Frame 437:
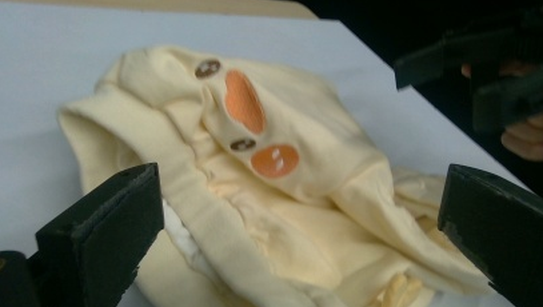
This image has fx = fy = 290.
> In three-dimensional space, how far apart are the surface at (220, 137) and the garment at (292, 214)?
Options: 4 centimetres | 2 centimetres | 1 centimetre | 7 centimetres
7 centimetres
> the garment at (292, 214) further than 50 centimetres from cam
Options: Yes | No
No
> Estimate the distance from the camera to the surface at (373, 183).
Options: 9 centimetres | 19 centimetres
19 centimetres
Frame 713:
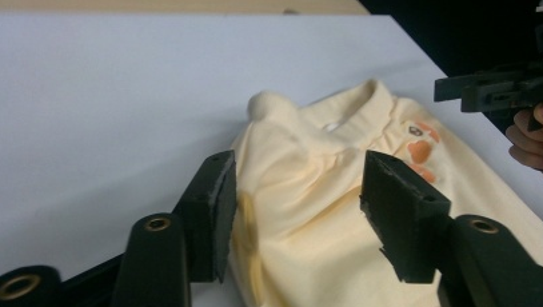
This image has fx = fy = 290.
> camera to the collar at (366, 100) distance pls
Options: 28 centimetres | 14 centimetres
28 centimetres
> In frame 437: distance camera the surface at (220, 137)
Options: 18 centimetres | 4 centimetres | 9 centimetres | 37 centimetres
18 centimetres
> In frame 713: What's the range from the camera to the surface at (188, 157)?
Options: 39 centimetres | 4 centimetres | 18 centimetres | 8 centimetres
18 centimetres
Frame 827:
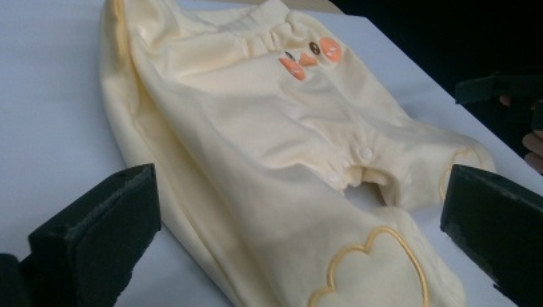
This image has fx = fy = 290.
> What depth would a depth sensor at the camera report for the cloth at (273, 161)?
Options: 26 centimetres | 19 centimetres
19 centimetres
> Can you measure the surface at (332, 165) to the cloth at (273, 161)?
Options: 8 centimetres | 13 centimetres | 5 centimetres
5 centimetres
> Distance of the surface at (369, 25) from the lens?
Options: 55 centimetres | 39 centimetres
55 centimetres
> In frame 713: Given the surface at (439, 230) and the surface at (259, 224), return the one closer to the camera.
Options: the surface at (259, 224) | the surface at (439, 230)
the surface at (439, 230)
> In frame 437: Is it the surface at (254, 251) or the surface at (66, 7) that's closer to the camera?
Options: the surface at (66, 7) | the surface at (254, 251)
the surface at (254, 251)
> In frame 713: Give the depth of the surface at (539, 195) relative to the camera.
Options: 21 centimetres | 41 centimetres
41 centimetres
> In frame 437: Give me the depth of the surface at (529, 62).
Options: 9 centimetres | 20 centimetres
20 centimetres
